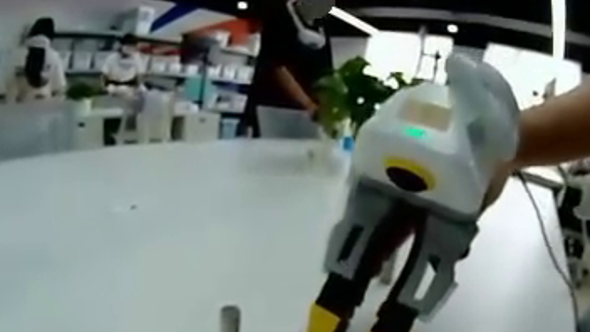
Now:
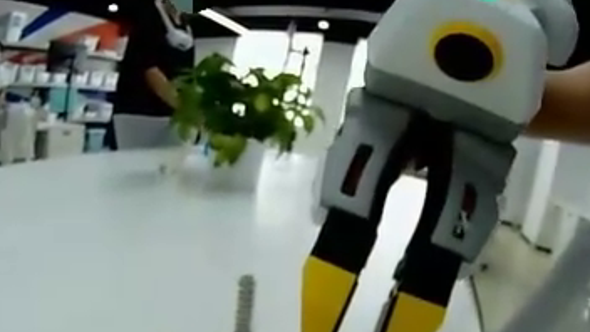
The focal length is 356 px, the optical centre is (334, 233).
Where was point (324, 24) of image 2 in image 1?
[453, 27]
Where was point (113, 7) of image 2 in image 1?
[242, 5]
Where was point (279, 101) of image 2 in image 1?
hidden
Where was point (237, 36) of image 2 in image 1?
[367, 36]
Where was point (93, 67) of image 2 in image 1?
[225, 61]
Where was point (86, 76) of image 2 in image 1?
[219, 69]
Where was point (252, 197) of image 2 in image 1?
hidden
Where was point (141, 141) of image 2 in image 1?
[283, 132]
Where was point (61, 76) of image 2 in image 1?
[193, 67]
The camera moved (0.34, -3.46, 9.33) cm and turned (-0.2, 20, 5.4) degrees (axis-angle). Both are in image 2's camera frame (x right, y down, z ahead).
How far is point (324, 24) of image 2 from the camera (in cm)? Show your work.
Same point in image 1: (453, 27)
Lens distortion: too large to triangulate
Depth ≈ 469.5 cm
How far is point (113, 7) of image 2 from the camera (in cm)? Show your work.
Same point in image 1: (242, 5)
Lens distortion: too large to triangulate
Depth ≈ 355.9 cm
